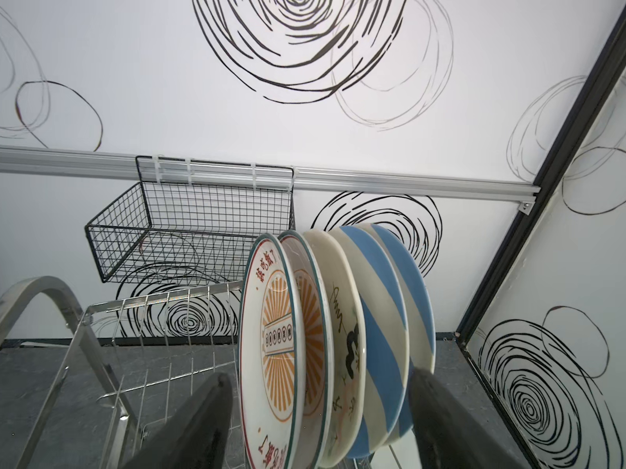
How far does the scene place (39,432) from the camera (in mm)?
213

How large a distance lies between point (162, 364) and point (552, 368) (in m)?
0.83

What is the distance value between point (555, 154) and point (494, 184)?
12.3 cm

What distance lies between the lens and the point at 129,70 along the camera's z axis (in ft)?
1.34

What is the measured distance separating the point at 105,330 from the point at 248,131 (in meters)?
0.59

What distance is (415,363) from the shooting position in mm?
196

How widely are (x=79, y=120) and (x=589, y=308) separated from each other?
37.01 inches

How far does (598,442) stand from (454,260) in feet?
1.22

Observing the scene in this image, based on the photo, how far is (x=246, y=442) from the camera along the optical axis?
0.26 m

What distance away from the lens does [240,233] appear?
0.55 m

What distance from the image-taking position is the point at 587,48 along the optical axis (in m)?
0.43

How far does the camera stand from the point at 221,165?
1.495 ft

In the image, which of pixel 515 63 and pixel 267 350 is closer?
pixel 267 350

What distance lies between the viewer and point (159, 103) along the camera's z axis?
0.43 m

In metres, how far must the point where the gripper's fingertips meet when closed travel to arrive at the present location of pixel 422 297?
0.14

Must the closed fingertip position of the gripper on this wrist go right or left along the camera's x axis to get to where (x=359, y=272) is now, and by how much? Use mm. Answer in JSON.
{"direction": "right", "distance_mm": 40}

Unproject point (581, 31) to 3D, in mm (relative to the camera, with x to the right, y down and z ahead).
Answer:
(445, -315, 421)

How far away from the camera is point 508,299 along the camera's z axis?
24.99 inches

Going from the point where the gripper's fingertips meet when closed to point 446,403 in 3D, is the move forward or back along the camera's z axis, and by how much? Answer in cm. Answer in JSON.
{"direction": "back", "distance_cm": 2.2}

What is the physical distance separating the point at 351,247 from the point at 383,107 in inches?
12.55

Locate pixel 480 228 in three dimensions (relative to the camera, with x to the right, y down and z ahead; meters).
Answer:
(0.393, -0.013, 0.604)

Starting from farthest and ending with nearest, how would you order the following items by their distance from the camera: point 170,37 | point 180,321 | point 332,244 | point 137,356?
point 180,321, point 137,356, point 170,37, point 332,244

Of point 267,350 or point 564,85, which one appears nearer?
point 267,350

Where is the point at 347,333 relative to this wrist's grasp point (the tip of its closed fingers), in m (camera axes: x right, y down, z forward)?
(0.024, 0.018, 0.098)

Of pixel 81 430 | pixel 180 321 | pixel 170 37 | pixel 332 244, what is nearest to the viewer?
pixel 332 244

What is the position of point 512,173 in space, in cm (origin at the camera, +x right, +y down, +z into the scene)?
(42.1, -12.0, 54.1)

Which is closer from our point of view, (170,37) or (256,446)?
(256,446)
